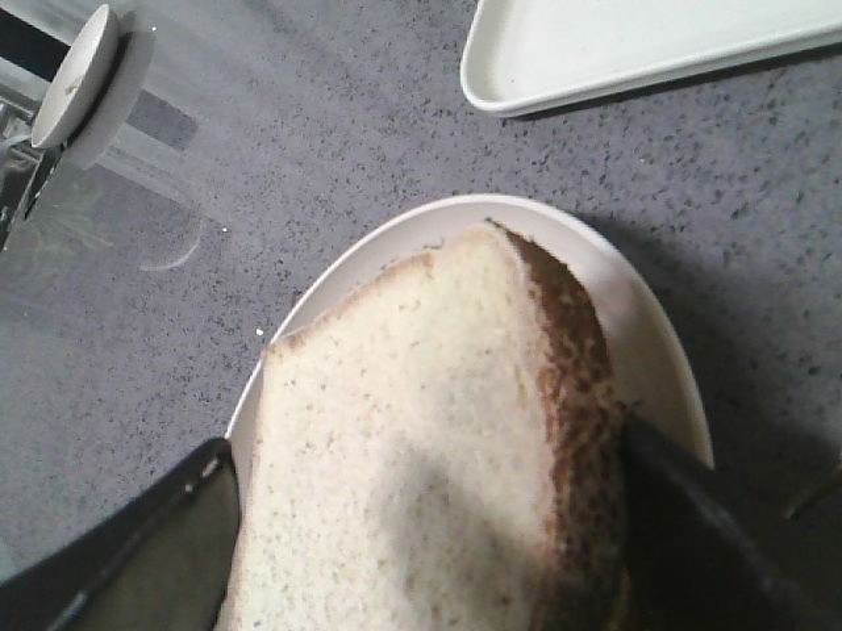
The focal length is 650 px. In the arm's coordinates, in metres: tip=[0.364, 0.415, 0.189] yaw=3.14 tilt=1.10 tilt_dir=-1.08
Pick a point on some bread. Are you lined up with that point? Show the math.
Bread: at (437, 489)
Going straight down, the gripper lands at: (443, 480)
Gap right in the image: about -0.002 m
Gap up in the image: about -0.001 m
Image right, in the arm's axes = (cos(yaw), sin(yaw)) = (cos(3.14), sin(3.14)) = (-1.000, 0.002)
Image up, in the arm's axes = (-sin(yaw), cos(yaw)) = (-0.002, -1.000)
Move = gap right * image right + gap up * image up = -0.002 * (-1.000, 0.002) + (-0.001) * (-0.002, -1.000) = (0.002, 0.001) m
Target = tip + move = (0.364, 0.415) + (0.002, 0.001) = (0.366, 0.416) m
Distance to move = sqrt(0.002^2 + 0.001^2) = 0.002 m
Lined up (within 0.02 m)? 0.002 < 0.02, so yes
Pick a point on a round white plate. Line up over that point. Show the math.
Round white plate: at (655, 384)
Going straight down, the gripper lands at: (443, 480)
Gap right in the image: about 0.026 m
Gap up in the image: about 0.023 m
Image right, in the arm's axes = (cos(yaw), sin(yaw)) = (cos(3.14), sin(3.14)) = (-1.000, 0.002)
Image up, in the arm's axes = (-sin(yaw), cos(yaw)) = (-0.002, -1.000)
Move = gap right * image right + gap up * image up = 0.026 * (-1.000, 0.002) + 0.023 * (-0.002, -1.000) = (-0.026, -0.023) m
Target = tip + move = (0.364, 0.415) + (-0.026, -0.023) = (0.338, 0.392) m
Distance to move = sqrt((-0.026)^2 + (-0.023)^2) = 0.035 m
Already lined up (within 0.02 m)? 0.035 >= 0.02, so no
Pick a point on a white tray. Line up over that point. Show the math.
White tray: at (536, 55)
Going straight down, the gripper lands at: (443, 480)
Gap right in the image: about 0.000 m
Gap up in the image: about 0.173 m
Image right, in the arm's axes = (cos(yaw), sin(yaw)) = (cos(3.14), sin(3.14)) = (-1.000, 0.002)
Image up, in the arm's axes = (-sin(yaw), cos(yaw)) = (-0.002, -1.000)
Move = gap right * image right + gap up * image up = 0.000 * (-1.000, 0.002) + 0.173 * (-0.002, -1.000) = (0.000, -0.173) m
Target = tip + move = (0.364, 0.415) + (0.000, -0.173) = (0.364, 0.242) m
Distance to move = sqrt(0.000^2 + (-0.173)^2) = 0.173 m
Already lined up (within 0.02 m)? 0.173 >= 0.02, so no
